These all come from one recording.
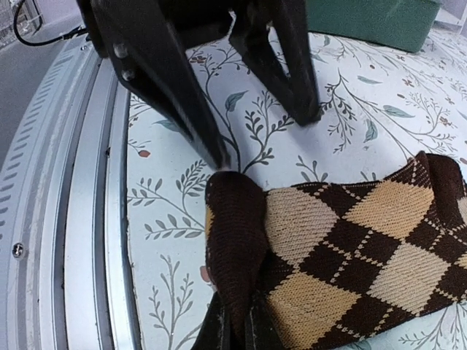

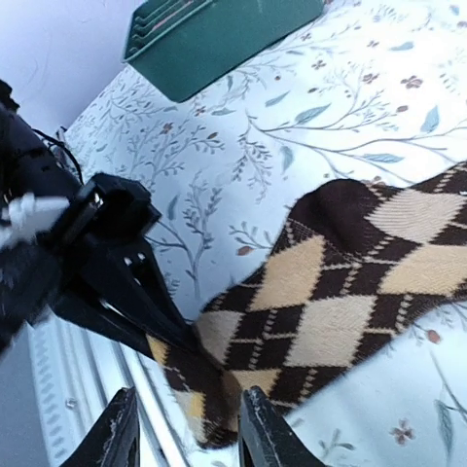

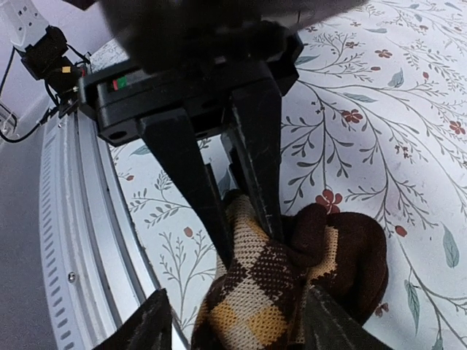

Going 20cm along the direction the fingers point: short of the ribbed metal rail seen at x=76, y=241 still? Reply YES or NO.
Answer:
NO.
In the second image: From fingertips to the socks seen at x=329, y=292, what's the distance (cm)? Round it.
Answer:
9
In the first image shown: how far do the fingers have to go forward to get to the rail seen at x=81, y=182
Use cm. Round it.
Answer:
6
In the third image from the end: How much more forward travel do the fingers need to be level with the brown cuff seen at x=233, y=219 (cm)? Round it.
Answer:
2
